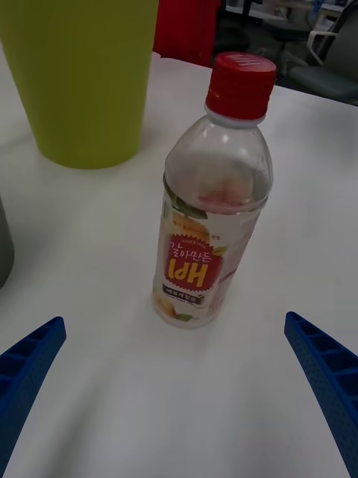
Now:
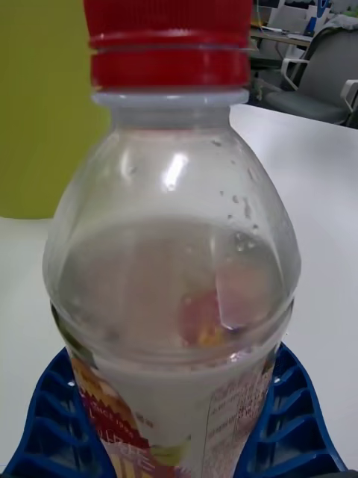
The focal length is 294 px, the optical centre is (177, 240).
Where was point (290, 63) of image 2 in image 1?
[317, 36]
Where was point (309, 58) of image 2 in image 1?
[337, 31]
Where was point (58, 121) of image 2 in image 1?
[112, 94]
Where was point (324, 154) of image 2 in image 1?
[323, 129]
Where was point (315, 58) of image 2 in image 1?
[344, 31]
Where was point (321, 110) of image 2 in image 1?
[344, 88]
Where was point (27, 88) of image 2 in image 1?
[94, 70]
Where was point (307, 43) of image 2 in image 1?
[337, 14]
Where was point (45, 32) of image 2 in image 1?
[110, 32]
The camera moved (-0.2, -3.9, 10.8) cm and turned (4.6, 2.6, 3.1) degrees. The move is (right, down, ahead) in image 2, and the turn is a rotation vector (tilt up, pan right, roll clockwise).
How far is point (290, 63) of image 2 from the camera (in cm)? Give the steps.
In image 1: (317, 36)
Lens distortion: small
Corrected for the turn = (317, 36) rotated by (-4.6, -2.6, -3.1) degrees = (285, 66)
Disparity in x = 285 - 290 = -5 px, too small to triangulate
Depth ≈ 227.9 cm
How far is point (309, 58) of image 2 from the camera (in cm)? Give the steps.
In image 1: (337, 31)
Lens distortion: small
Corrected for the turn = (337, 31) rotated by (-4.6, -2.6, -3.1) degrees = (303, 61)
Disparity in x = 303 - 309 = -6 px, too small to triangulate
Depth ≈ 213.2 cm
